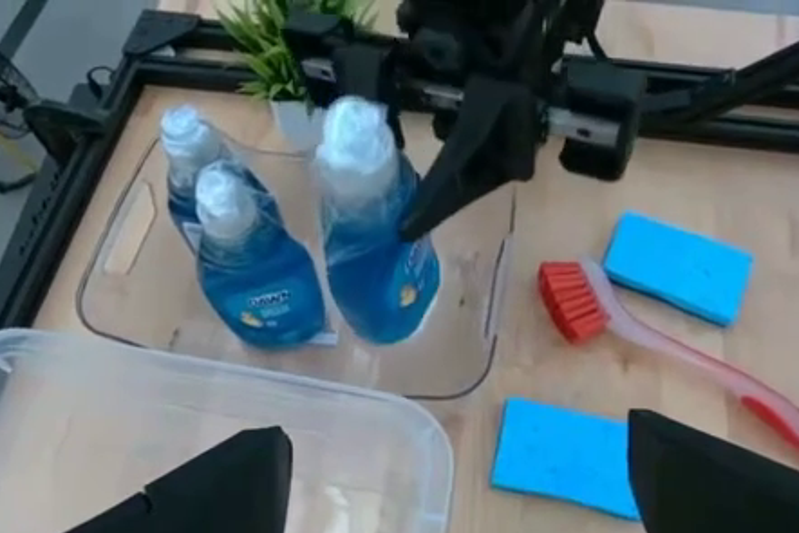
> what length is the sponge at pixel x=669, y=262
Approximately 4.1 in
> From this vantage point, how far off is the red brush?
Approximately 17.1 in
